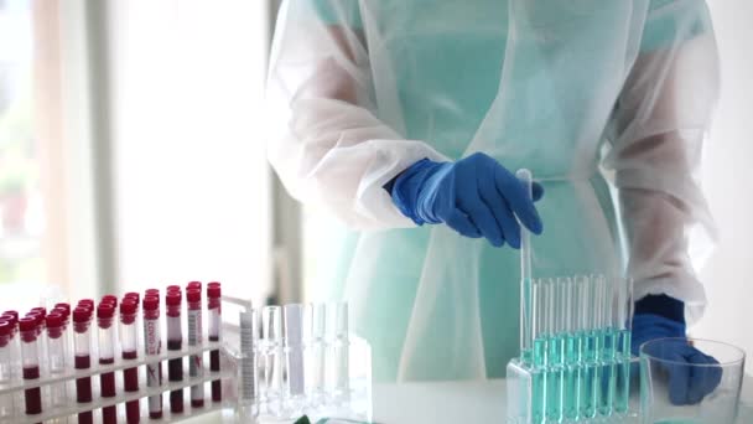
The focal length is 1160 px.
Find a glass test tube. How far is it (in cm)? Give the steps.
Position in the image: (525, 278)
Endpoints: (525, 169), (525, 362)
Apparent span = 362 - 169 = 193 px
Physical span ~ 16.6 cm
Distance = focal length * physical span / apparent span = 1160 * 16.6 / 193 = 99.8 cm
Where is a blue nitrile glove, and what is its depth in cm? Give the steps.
Position in the image: (467, 198)
Endpoints: (385, 186), (538, 213)
Apparent span = sqrt((538 - 385)**2 + (213 - 186)**2) = 155 px
Physical span ~ 13.5 cm
Distance = focal length * physical span / apparent span = 1160 * 13.5 / 155 = 101.0 cm
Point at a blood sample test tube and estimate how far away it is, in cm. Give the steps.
Position in the image: (152, 351)
Endpoints: (147, 290), (155, 417)
Apparent span = sqrt((155 - 147)**2 + (417 - 290)**2) = 127 px
Physical span ~ 11.0 cm
Distance = focal length * physical span / apparent span = 1160 * 11.0 / 127 = 100.5 cm
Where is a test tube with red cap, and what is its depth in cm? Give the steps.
Position in the image: (195, 341)
Endpoints: (193, 282), (197, 407)
Apparent span = sqrt((197 - 193)**2 + (407 - 282)**2) = 125 px
Physical span ~ 11.2 cm
Distance = focal length * physical span / apparent span = 1160 * 11.2 / 125 = 103.9 cm
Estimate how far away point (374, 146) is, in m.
1.096
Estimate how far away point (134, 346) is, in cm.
100.7
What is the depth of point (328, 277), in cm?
131.7
